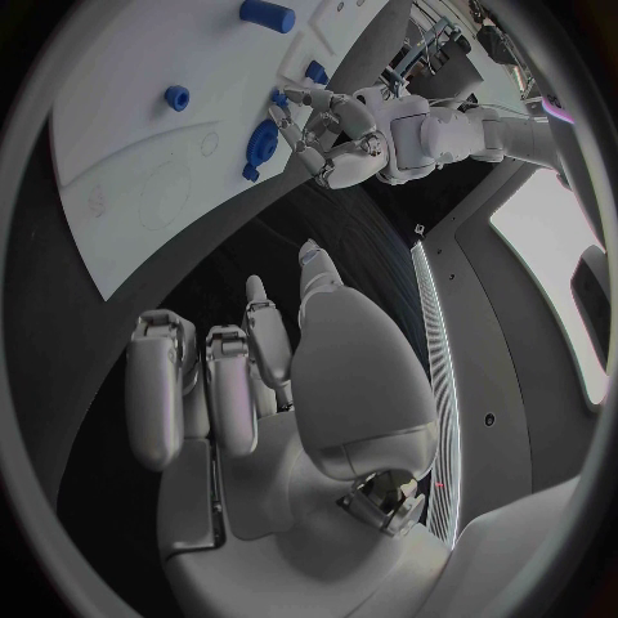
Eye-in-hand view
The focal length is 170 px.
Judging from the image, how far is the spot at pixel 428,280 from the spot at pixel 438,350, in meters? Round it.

I get 0.99 m.

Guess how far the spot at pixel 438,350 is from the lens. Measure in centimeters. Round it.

The camera is 139 cm from the spot at pixel 438,350.

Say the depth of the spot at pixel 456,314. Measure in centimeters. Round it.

138 cm from the camera.

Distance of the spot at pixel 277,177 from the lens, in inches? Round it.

Estimated at 15 in.

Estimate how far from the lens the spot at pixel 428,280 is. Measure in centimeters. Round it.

203 cm.

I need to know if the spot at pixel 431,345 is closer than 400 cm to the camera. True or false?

True

